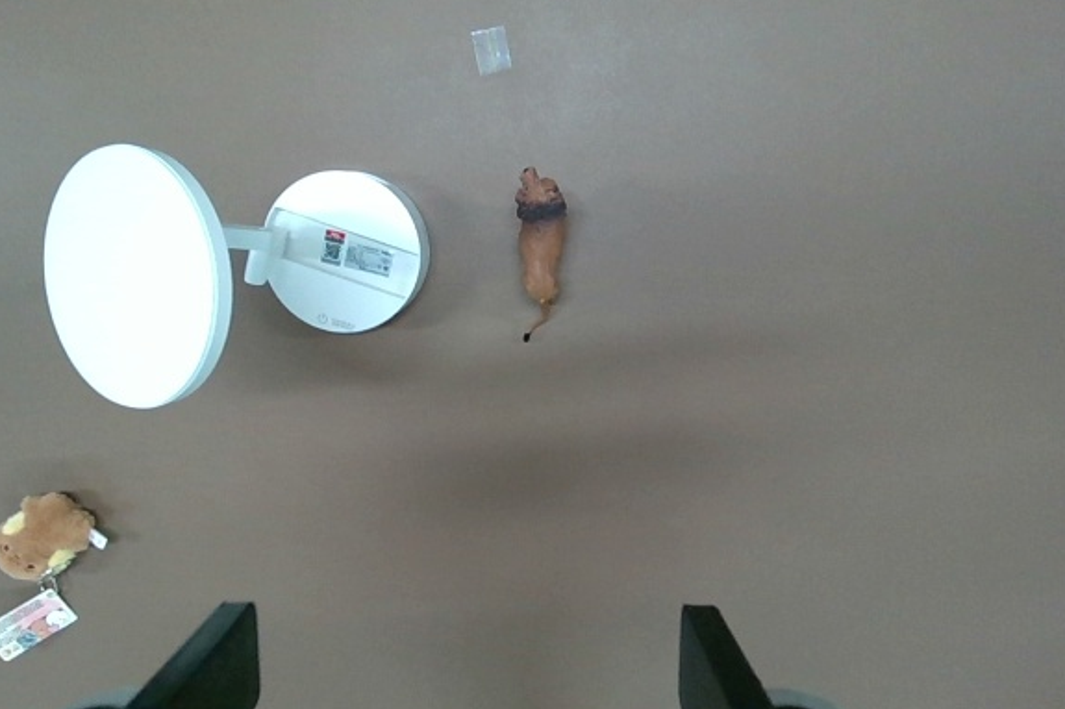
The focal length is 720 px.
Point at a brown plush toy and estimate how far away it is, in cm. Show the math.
Pixel: (36, 545)
Endpoints: (7, 573), (75, 502)
Apparent size = √((75 - 7)² + (573 - 502)²) = 98 px
Physical size ≈ 7.7 cm
Depth = focal length × physical size / apparent size = 720 × 7.7 / 98 = 56.6 cm
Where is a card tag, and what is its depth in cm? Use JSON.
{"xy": [43, 615], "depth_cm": 63.7}
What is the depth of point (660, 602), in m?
0.599
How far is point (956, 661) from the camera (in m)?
0.593
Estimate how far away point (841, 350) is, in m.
0.546
